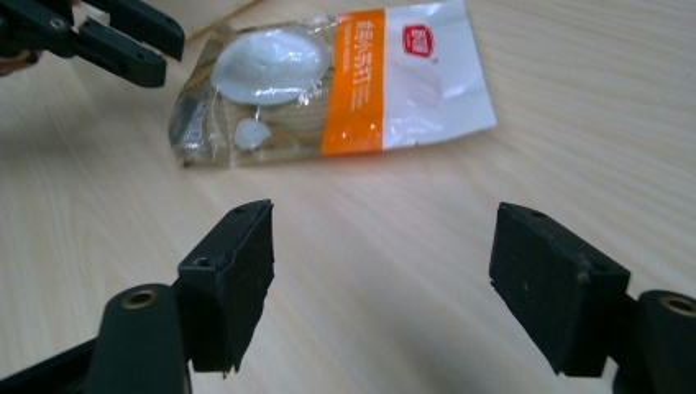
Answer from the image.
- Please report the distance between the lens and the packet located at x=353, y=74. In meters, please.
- About 0.235 meters
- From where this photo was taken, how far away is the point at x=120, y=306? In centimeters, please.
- About 6.3 centimeters
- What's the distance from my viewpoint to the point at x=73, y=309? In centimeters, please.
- About 19.4 centimeters
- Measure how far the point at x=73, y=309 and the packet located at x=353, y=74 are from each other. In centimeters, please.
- About 21.4 centimeters
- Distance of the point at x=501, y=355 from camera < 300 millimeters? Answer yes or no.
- Yes
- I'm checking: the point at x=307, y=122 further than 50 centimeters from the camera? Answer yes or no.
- No
